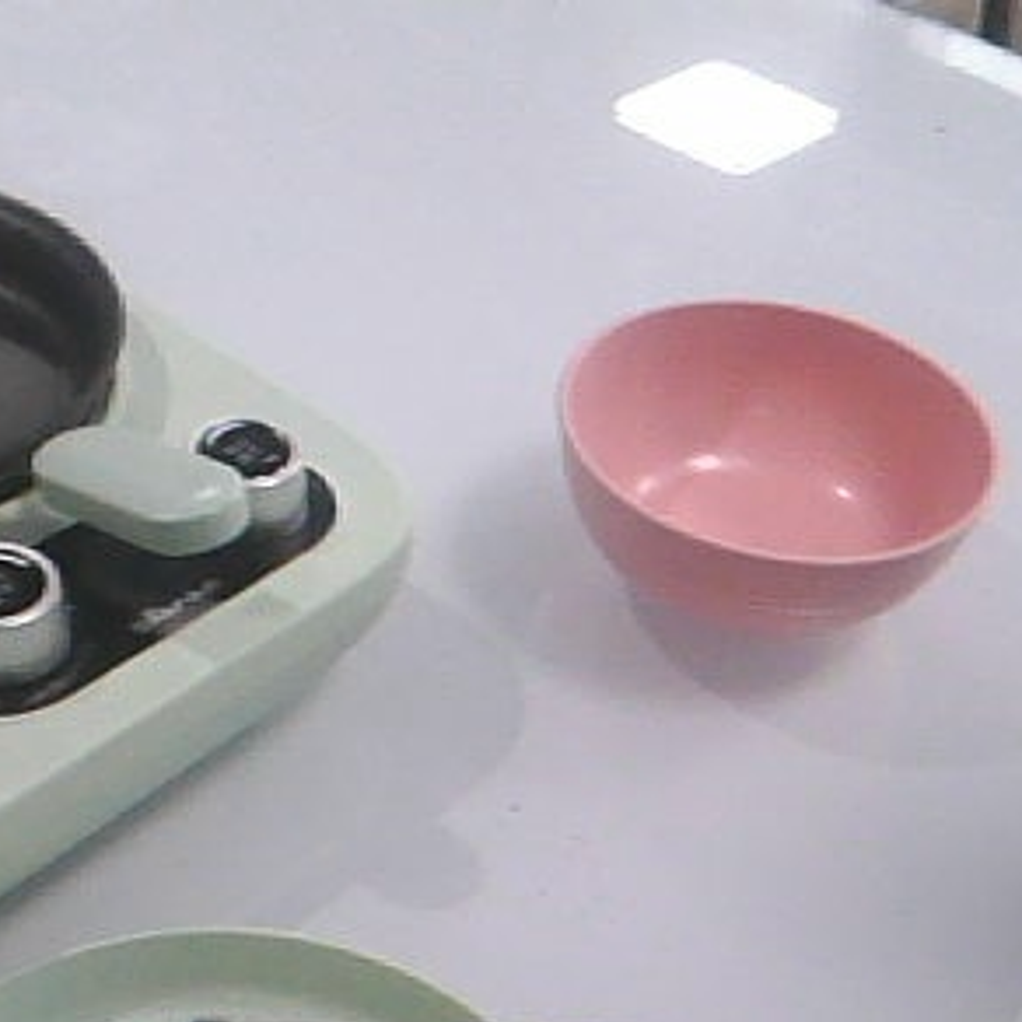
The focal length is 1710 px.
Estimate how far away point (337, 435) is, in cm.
50.7
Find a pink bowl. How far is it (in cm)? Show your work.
Pixel: (782, 470)
Edges: (562, 414), (973, 517)
Size in pixels = √((973 − 562)² + (517 − 414)²) = 424 px
Physical size ≈ 13.0 cm
Depth = focal length × physical size / size in pixels = 1710 × 13.0 / 424 = 52.4 cm
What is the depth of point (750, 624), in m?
0.50
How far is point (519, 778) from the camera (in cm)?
49.8
